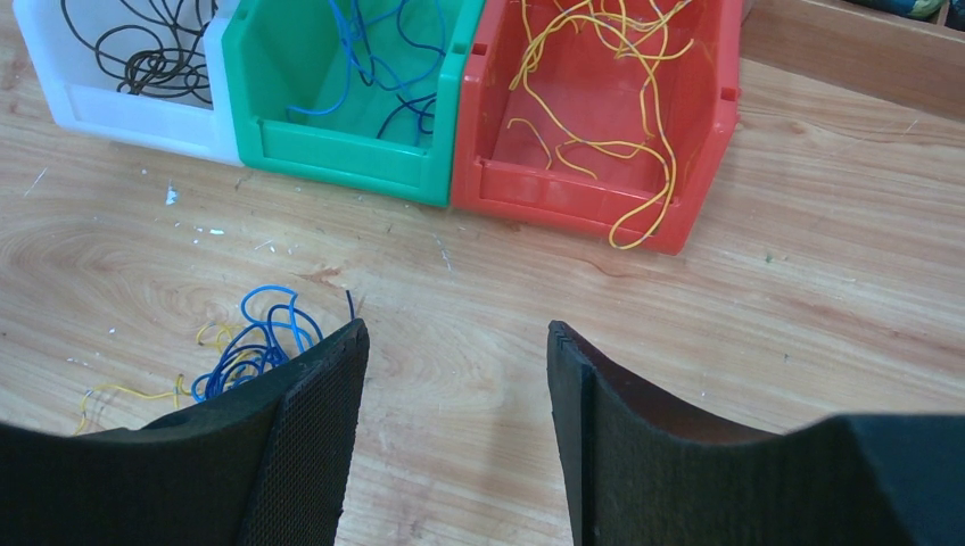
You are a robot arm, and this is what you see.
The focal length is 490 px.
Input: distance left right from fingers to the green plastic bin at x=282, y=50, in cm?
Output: Estimate: 10.2 cm left.
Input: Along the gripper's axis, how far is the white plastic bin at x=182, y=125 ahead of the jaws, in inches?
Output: The white plastic bin at x=182, y=125 is 6.0 in ahead.
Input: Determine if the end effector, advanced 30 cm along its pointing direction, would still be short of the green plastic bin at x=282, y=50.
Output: No
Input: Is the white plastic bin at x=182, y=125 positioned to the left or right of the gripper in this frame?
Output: Hmm, left.
